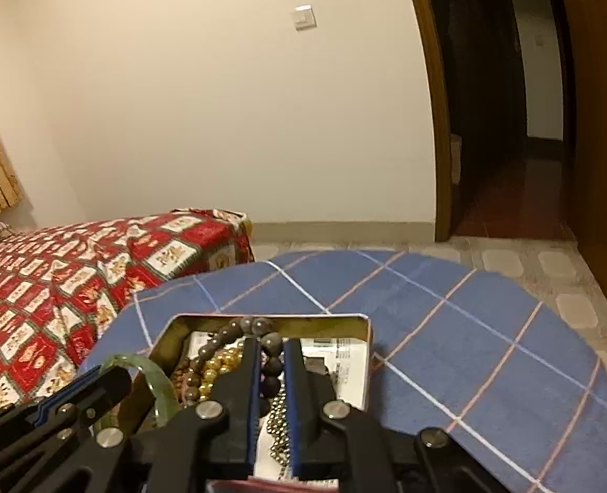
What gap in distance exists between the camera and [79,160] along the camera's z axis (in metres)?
1.72

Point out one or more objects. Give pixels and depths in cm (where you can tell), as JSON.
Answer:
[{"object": "brown bead bracelet", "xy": [272, 343]}, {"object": "open metal tin", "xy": [363, 344]}, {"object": "bangle", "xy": [151, 373]}, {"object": "dark doorway", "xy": [486, 93], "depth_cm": 219.2}, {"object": "red patterned quilt", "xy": [42, 287]}, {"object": "blue checked cloth", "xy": [486, 355], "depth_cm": 23.9}]

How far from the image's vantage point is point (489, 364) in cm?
23.1

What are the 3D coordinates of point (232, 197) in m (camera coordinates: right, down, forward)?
(-0.358, -0.254, 1.603)

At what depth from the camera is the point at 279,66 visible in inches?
46.54

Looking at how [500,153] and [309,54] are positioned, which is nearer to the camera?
[309,54]

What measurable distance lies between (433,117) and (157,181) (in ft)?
4.79

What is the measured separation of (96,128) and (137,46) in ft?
2.00

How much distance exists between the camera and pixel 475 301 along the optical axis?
0.29m

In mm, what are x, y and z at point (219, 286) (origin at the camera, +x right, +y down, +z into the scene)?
(-106, 51, 394)

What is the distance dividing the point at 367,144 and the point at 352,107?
16.7 cm

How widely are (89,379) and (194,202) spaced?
165.8cm

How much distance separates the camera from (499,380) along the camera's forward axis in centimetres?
21.5

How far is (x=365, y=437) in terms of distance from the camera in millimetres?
66

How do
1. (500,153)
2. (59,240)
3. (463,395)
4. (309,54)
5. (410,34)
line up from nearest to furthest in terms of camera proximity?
1. (463,395)
2. (59,240)
3. (410,34)
4. (309,54)
5. (500,153)

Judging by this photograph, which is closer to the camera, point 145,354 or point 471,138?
point 145,354

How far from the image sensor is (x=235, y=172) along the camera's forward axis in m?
1.52

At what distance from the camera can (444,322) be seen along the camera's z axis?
28.2 cm
